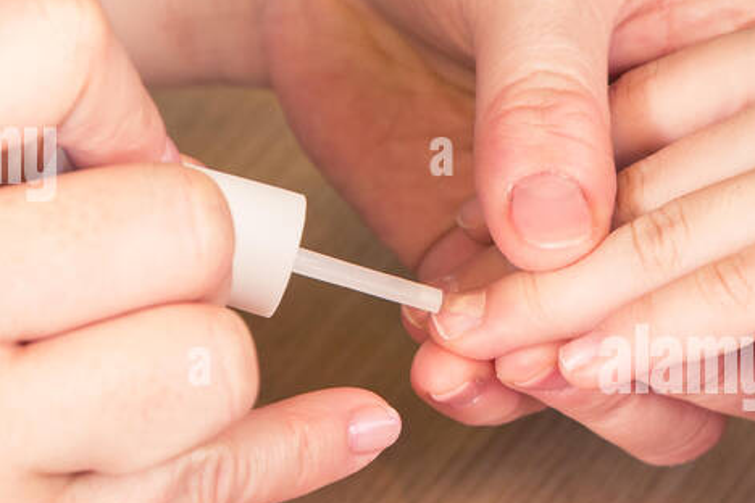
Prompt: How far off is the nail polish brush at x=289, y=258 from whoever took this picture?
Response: 53.0 centimetres

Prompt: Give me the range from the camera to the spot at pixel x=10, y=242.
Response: 49.4 centimetres

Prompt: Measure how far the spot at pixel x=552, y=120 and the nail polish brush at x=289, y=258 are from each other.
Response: 6.1 centimetres

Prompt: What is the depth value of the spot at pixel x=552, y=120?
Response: 55.9 centimetres

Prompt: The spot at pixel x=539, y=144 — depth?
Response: 55.5 centimetres

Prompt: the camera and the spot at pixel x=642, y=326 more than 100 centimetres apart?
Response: No

